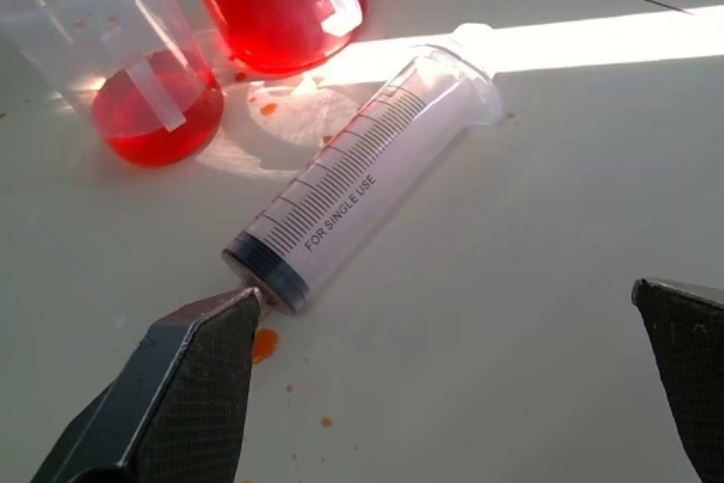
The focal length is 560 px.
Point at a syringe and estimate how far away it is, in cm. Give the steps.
Location: (307, 233)
Opposite edges: (331, 141), (395, 204)
Size in the image = sqrt((395 - 331)^2 + (204 - 141)^2) = 90 px
Actual size: about 3.6 cm
Depth = focal length * actual size / size in the image = 560 * 3.6 / 90 = 22.4 cm
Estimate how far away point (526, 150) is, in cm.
23.6
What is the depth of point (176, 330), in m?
0.075
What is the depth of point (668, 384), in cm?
9.3
